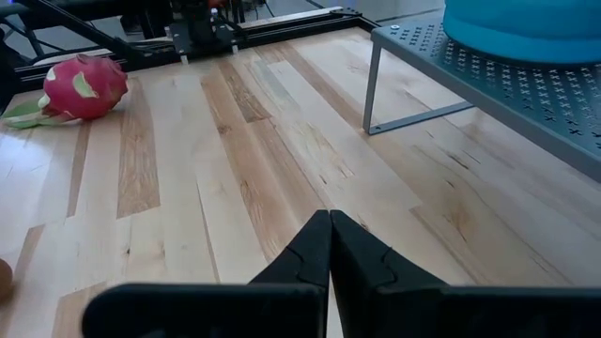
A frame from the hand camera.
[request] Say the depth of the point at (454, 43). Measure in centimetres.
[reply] 29.4 centimetres from the camera.
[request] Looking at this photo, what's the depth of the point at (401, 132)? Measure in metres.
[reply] I'd estimate 0.419 metres.
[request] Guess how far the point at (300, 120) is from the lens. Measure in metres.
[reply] Estimated at 0.453 metres.
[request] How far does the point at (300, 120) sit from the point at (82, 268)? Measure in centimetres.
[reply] Looks like 31.4 centimetres.
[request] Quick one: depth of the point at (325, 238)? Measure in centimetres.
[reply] Around 7.9 centimetres.
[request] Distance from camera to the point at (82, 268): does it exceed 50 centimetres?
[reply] no
